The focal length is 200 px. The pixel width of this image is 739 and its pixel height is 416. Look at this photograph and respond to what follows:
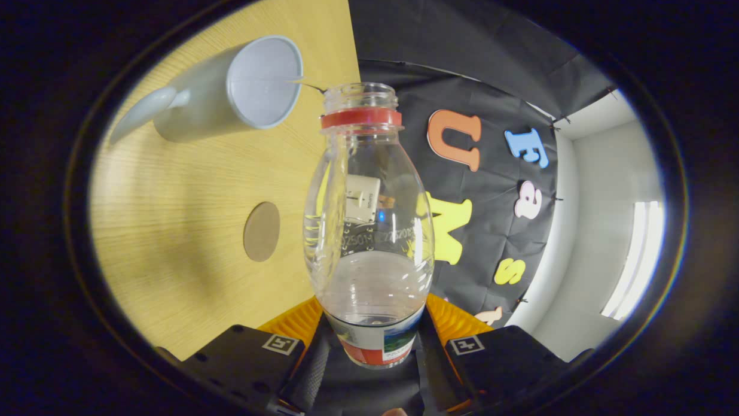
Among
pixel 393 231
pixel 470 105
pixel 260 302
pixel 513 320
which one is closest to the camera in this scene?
pixel 393 231

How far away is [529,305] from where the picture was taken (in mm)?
1000

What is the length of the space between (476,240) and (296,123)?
93.8 centimetres

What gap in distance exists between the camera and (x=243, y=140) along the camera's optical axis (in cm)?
23.2

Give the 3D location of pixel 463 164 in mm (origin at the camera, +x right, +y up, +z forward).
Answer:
(439, 237, 827)

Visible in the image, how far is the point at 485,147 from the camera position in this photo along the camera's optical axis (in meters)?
0.832

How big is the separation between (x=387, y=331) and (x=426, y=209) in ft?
0.254

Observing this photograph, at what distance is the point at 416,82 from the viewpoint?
30.28 inches

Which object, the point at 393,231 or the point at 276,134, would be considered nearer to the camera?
the point at 393,231

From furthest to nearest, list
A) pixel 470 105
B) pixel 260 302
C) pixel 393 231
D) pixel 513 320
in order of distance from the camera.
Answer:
pixel 513 320
pixel 470 105
pixel 260 302
pixel 393 231

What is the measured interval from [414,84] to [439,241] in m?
0.887

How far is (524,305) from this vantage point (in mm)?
985

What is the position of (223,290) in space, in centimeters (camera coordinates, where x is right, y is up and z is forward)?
(-22.7, -14.1, 21.3)

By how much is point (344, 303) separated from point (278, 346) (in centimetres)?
4.2

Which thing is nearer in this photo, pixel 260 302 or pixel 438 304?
pixel 438 304

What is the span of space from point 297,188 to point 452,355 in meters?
0.464

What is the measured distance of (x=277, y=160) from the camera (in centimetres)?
34.2

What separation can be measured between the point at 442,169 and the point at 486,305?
97.4 cm

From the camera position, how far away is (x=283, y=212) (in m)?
0.401

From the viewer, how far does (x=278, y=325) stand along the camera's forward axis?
0.084 metres

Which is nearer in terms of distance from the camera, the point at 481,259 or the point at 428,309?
the point at 428,309

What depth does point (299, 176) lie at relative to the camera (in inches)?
17.67

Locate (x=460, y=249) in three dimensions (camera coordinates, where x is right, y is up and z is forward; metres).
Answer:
(0.436, -0.228, 0.855)
